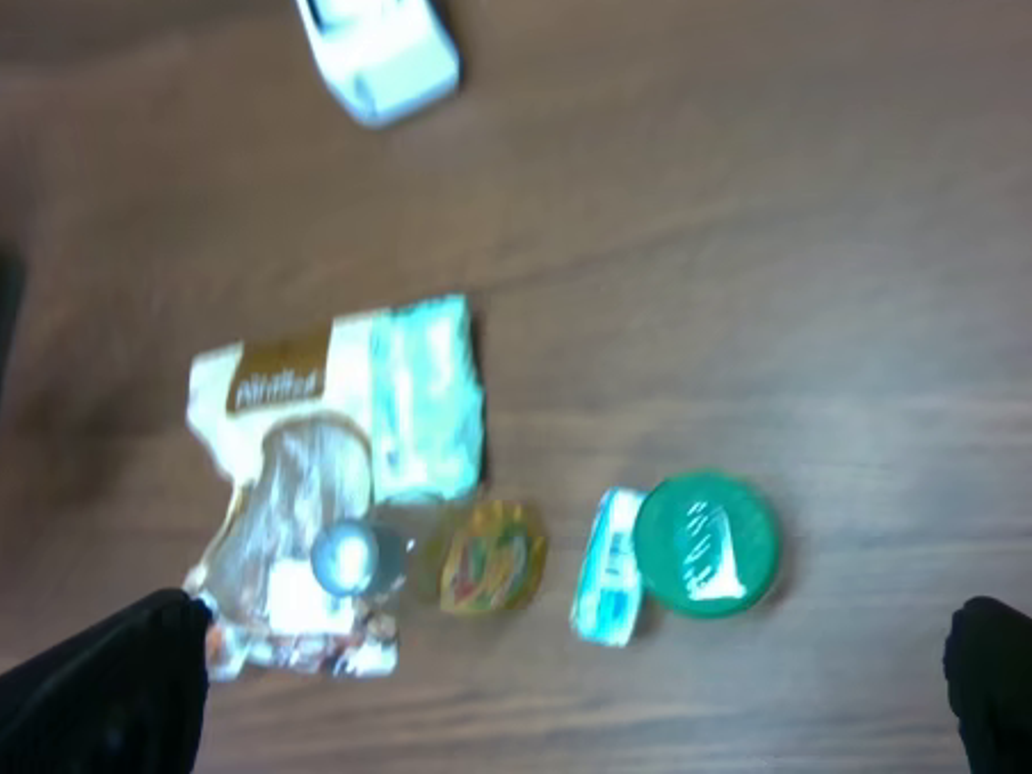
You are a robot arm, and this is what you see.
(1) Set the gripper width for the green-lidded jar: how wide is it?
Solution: 64mm
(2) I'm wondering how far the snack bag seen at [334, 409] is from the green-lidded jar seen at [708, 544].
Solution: 274mm
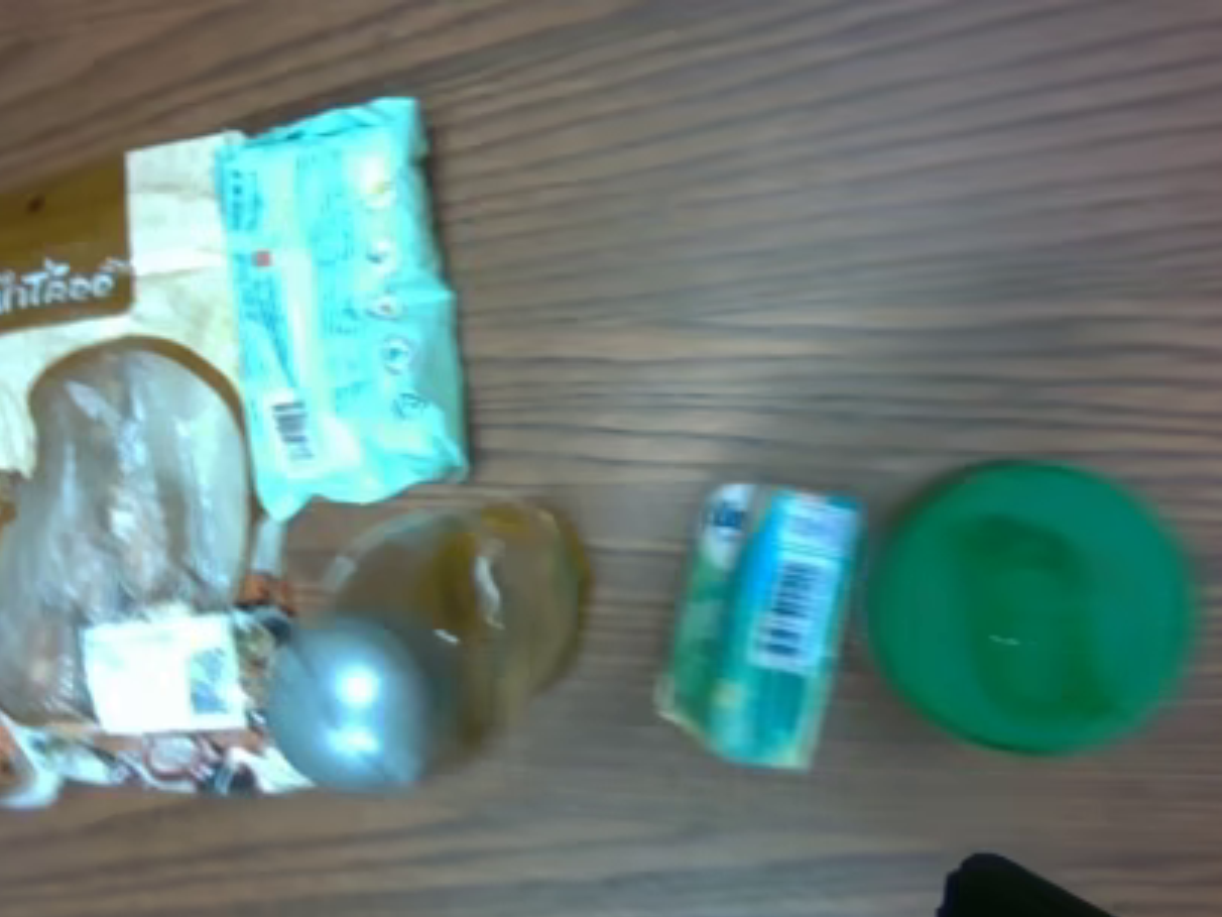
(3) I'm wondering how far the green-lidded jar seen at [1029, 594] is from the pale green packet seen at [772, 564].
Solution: 62mm
